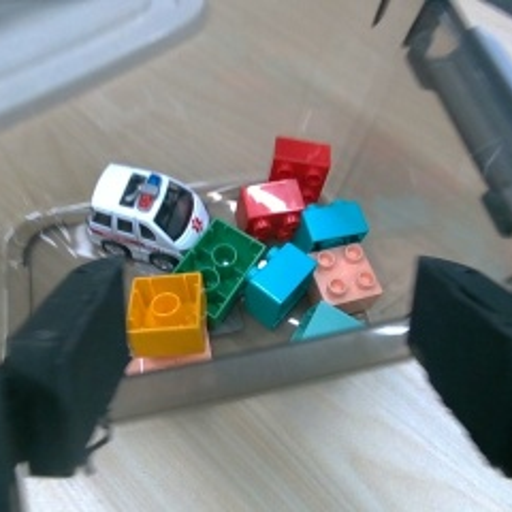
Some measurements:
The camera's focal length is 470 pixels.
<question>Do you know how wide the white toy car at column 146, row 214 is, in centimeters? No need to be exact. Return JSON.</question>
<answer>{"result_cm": 6}</answer>
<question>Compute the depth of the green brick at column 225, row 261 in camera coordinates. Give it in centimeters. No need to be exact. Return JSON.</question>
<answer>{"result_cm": 24}</answer>
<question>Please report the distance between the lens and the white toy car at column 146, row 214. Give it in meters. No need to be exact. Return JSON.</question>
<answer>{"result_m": 0.23}</answer>
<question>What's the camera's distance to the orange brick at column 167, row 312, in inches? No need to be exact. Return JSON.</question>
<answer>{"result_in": 8}</answer>
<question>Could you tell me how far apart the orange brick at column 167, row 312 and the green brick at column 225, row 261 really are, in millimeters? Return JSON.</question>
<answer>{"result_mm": 50}</answer>
